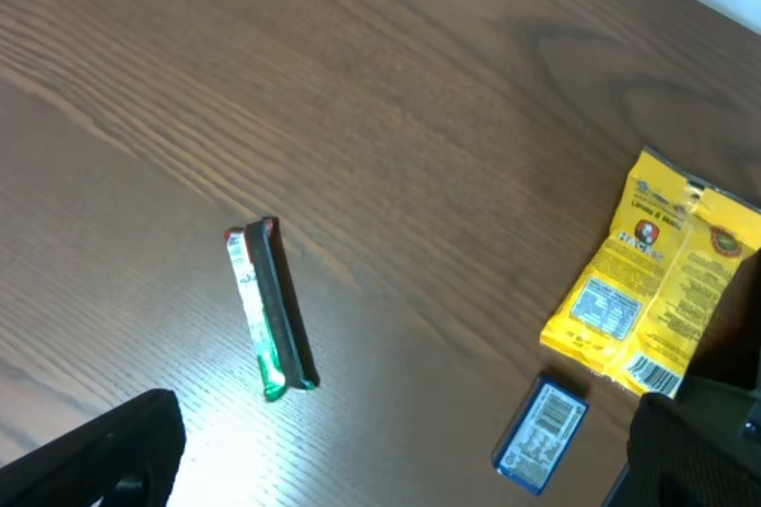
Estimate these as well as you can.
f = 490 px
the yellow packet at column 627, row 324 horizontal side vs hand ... right
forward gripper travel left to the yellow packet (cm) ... 22.5
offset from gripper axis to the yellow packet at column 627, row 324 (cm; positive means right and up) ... [16.6, -13.8]
